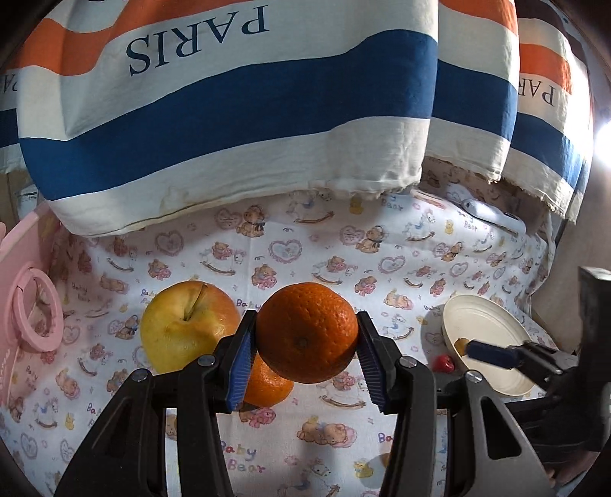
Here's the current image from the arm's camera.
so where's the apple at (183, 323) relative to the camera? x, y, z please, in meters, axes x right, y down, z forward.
(-0.086, 0.048, 0.145)
